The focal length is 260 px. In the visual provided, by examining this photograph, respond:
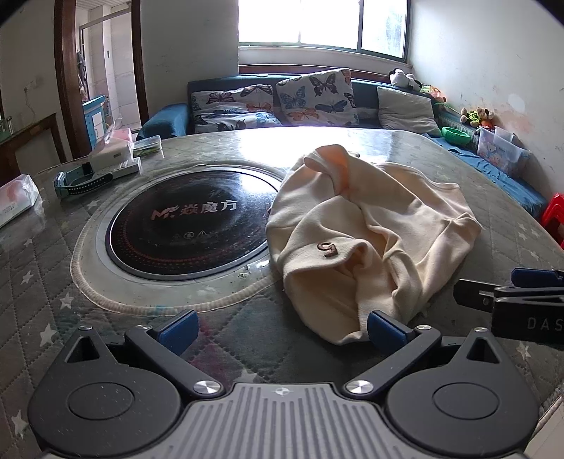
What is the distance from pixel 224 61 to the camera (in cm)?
165.5

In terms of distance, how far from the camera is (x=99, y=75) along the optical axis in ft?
8.474

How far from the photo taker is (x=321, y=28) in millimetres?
2095

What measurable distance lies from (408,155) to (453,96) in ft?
7.928

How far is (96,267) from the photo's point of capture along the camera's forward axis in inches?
9.34

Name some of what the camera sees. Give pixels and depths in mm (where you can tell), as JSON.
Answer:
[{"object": "tissue pack", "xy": [16, 200]}, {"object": "round black cooktop", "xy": [187, 226], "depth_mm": 295}, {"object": "small brown emblem", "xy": [328, 249], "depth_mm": 211}]

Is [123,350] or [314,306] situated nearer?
[123,350]

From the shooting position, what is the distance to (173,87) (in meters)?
1.665

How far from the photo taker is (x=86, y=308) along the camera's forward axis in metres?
0.192

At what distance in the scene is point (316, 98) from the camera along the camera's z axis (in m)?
1.757

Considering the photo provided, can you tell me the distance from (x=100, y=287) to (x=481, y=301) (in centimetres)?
32.6

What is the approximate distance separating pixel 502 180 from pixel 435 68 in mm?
1676

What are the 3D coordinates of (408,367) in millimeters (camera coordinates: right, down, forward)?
(39, 37, 70)

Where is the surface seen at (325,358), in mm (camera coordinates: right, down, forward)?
(29, 78, 174)

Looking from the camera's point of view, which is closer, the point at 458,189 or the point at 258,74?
the point at 458,189

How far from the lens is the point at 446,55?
1.771 metres

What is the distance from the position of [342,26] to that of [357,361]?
3235mm

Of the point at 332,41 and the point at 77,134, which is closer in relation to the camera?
the point at 77,134
